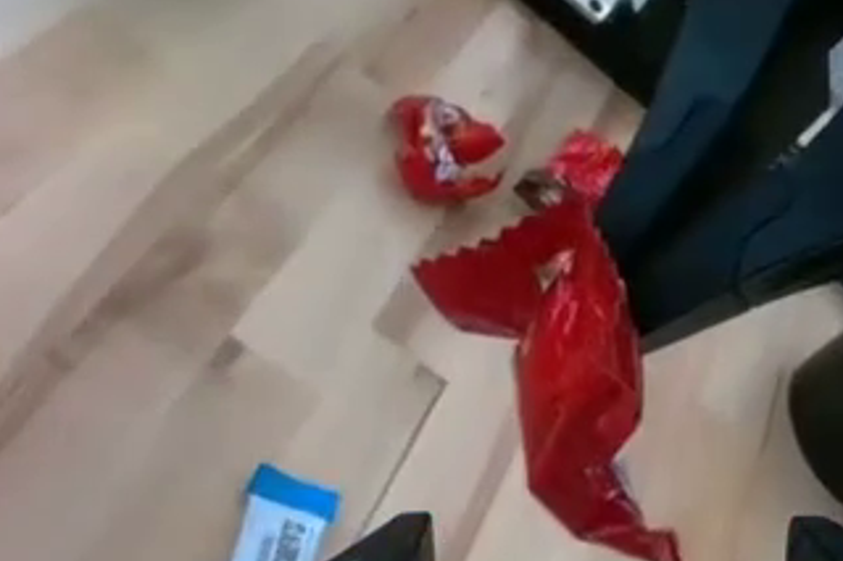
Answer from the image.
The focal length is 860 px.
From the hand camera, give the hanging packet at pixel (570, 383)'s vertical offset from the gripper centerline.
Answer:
It's 1.6 cm up.
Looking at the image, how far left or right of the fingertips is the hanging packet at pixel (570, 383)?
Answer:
It comes to 0.5 cm to the left.
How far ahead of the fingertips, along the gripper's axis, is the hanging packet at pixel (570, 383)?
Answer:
Approx. 2.0 cm.
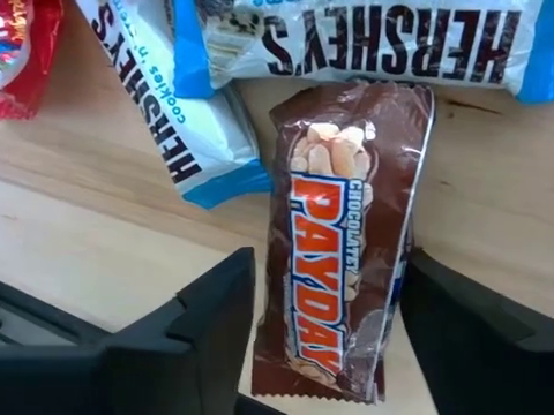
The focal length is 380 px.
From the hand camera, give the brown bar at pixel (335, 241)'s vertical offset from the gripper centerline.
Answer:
It's 1.7 cm up.
